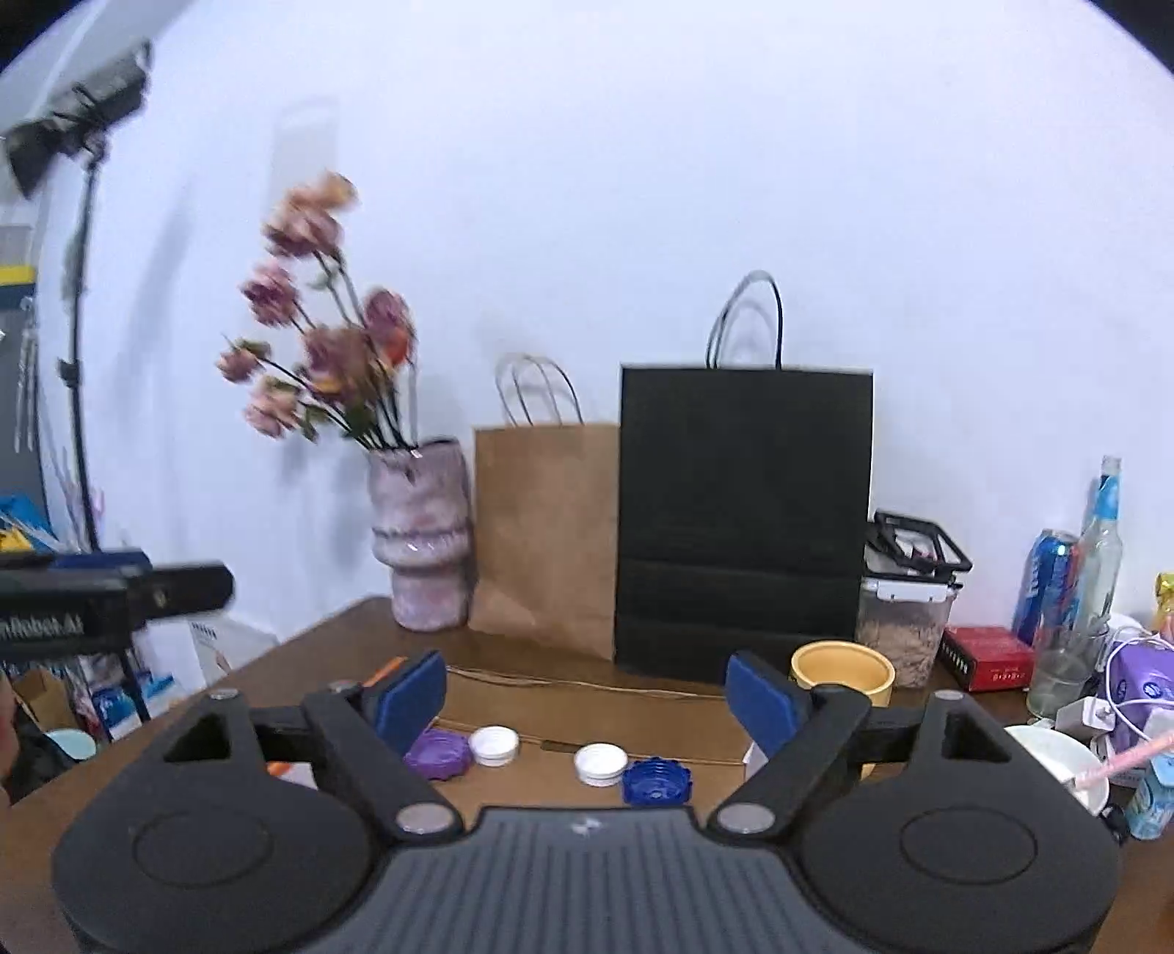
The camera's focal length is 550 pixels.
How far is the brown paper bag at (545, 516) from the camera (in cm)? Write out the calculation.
True size ≈ 26.3 cm
Edge pixels: (541, 644), (548, 425)
Apparent size = √((548 − 541)² + (644 − 425)²) = 219 px
Distance from the camera = focal length × true size ÷ apparent size = 550 × 26.3 ÷ 219 = 66.1 cm
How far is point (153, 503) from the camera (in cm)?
110.8
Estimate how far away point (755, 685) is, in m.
0.110
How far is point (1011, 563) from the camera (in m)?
0.522
